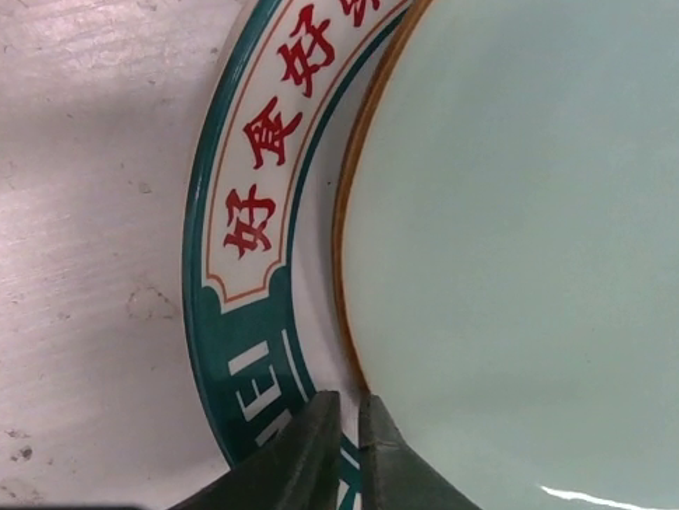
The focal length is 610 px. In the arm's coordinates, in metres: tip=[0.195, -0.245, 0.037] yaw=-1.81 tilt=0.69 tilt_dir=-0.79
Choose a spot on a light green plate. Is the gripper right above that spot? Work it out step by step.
Light green plate: pixel (655, 201)
Going straight down, the gripper lands at: (313, 365)
Error right in the picture ≈ 0.090 m
Error up in the picture ≈ 0.047 m
Picture right, in the arm's axes = (cos(yaw), sin(yaw)) = (cos(-1.81), sin(-1.81)) = (-0.237, -0.972)
Picture up, in the arm's axes = (-sin(yaw), cos(yaw)) = (0.972, -0.237)
Move = error right * picture right + error up * picture up = 0.090 * (-0.237, -0.972) + 0.047 * (0.972, -0.237) = (0.024, -0.099) m
Goal = tip + move = (0.195, -0.245) + (0.024, -0.099) = (0.219, -0.344) m
Distance to move = sqrt(0.024^2 + (-0.099)^2) = 0.102 m
Lined up (within 0.02 m)? 0.102 >= 0.02, so no
